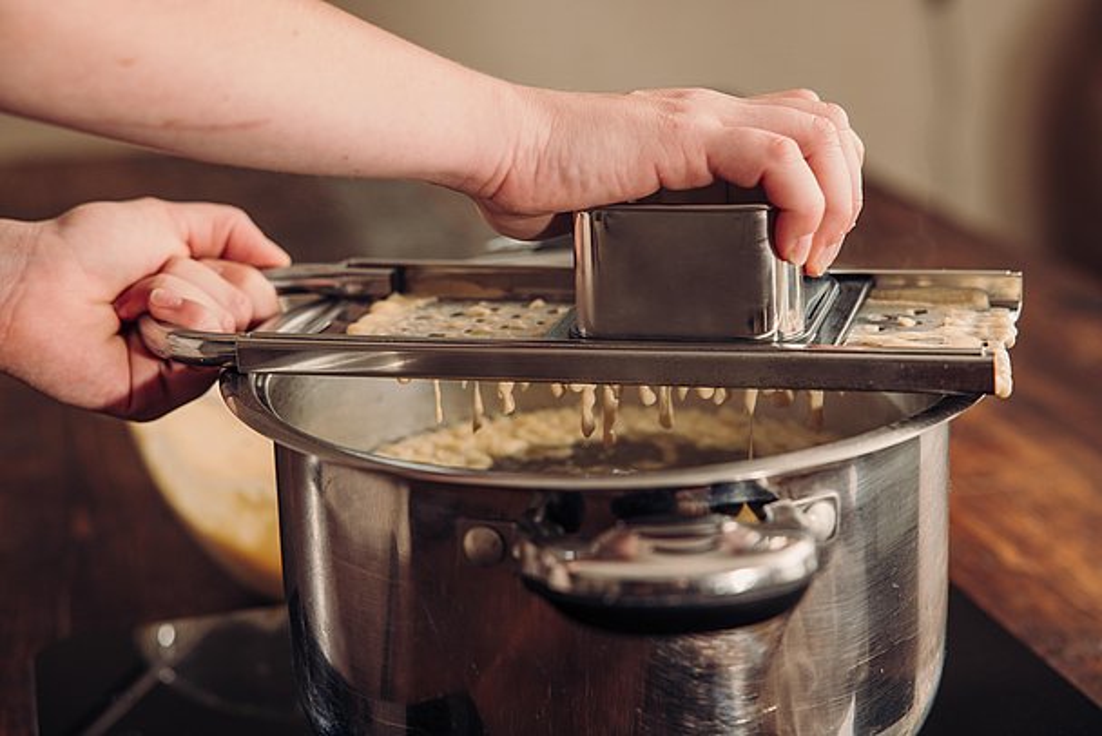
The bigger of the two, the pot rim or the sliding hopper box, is the pot rim.
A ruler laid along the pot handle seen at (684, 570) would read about 3.8in.
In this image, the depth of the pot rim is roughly 28.8in.
